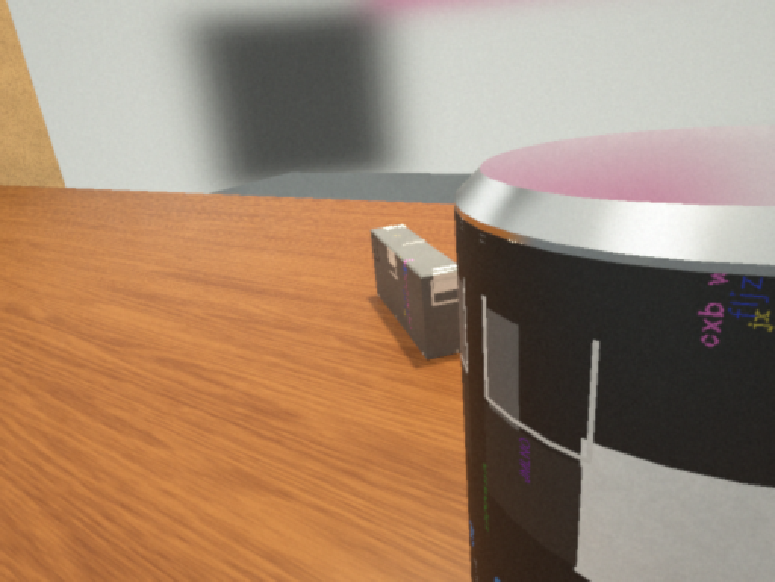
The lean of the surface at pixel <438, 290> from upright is 0°.
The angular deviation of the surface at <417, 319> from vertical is 0°.
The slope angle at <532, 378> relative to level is 90°.
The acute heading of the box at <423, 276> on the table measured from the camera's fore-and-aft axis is 14°.
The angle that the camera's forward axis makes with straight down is 69°.
